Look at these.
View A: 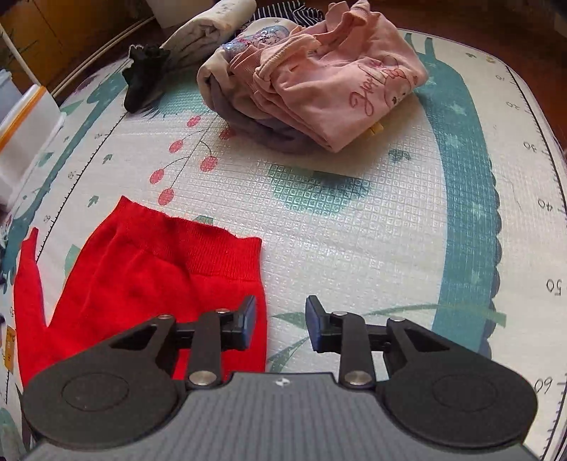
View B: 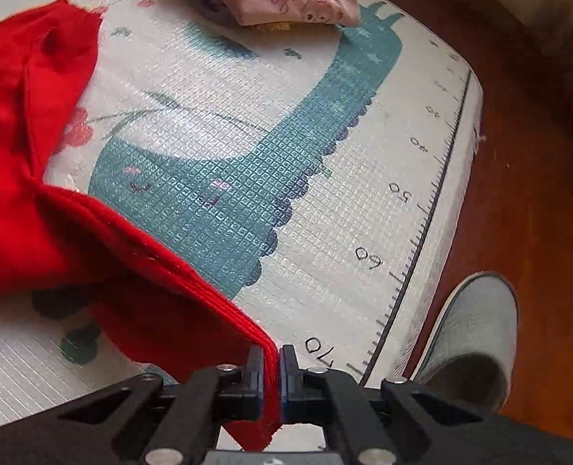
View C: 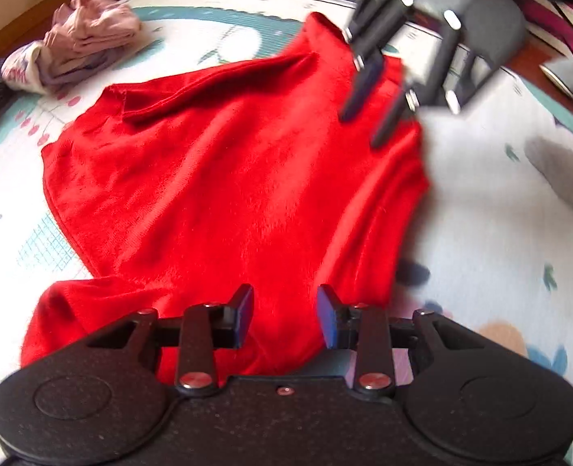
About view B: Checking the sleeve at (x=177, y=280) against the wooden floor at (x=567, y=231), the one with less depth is the sleeve.
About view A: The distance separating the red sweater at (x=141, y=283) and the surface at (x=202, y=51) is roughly 0.45 m.
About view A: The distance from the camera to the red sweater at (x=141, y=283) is 0.24 m.
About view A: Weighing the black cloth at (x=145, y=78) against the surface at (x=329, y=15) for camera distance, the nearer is the surface at (x=329, y=15).
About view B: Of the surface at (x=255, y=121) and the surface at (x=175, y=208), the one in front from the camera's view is the surface at (x=175, y=208).
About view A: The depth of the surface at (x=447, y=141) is 0.25 m.
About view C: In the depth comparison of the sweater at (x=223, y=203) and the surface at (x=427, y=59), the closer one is the sweater at (x=223, y=203).
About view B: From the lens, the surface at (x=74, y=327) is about 0.21 m away.
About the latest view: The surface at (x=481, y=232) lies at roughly 0.26 m from the camera.
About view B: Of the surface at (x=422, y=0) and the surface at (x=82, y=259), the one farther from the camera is the surface at (x=422, y=0).
